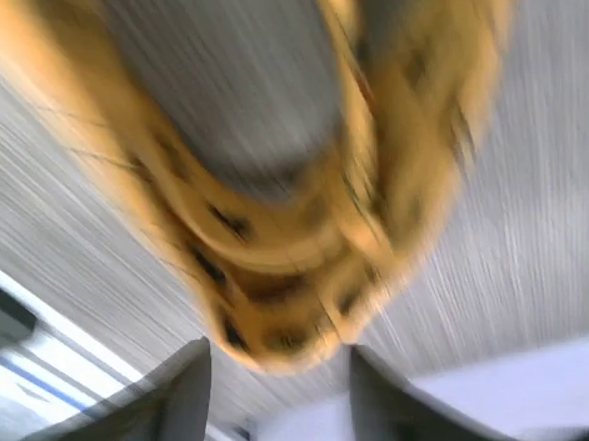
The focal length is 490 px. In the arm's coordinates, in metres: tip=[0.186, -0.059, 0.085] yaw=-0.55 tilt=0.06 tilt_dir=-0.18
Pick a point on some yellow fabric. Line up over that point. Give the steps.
Yellow fabric: pixel (289, 279)
Where the gripper would land: (273, 263)
Offset right in the image ~ 0.005 m
Offset up in the image ~ -0.011 m
Image right, in the arm's axes = (cos(yaw), sin(yaw)) = (cos(-0.55), sin(-0.55)) = (0.853, -0.523)
Image up, in the arm's axes = (-sin(yaw), cos(yaw)) = (0.523, 0.853)
Move = offset right * image right + offset up * image up = 0.005 * (0.853, -0.523) + (-0.011) * (0.523, 0.853) = (-0.001, -0.012) m
Target = tip + move = (0.186, -0.059) + (-0.001, -0.012) = (0.185, -0.071) m
Distance to move = sqrt((-0.001)**2 + (-0.012)**2) = 0.012 m
Lined up before the move (within 0.02 m)? 0.012 < 0.02, so yes
